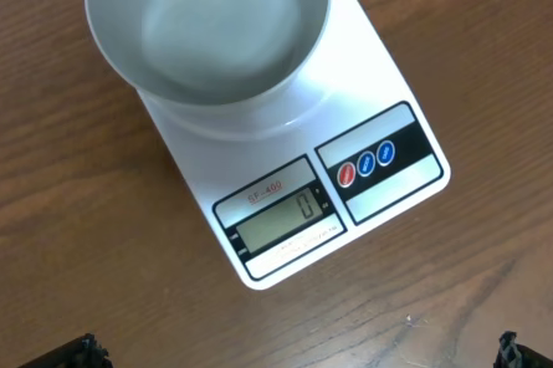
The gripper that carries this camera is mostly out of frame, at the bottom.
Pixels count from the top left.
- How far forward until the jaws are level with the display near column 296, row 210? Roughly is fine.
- 0.16 meters
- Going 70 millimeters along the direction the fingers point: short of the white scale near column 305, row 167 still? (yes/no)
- yes
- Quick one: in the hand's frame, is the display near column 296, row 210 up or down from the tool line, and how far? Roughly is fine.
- down: 0.03 meters
